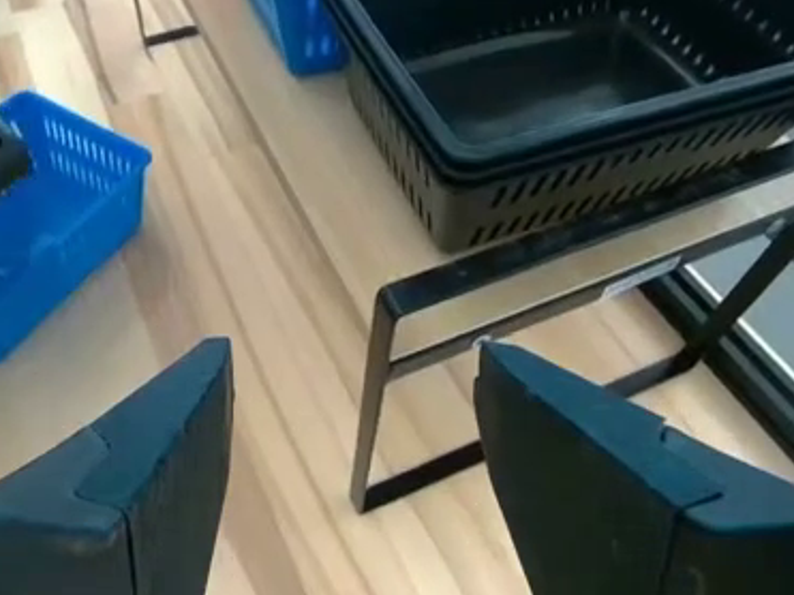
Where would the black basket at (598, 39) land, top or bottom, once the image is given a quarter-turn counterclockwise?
top
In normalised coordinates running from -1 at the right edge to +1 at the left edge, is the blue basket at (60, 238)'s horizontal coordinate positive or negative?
positive
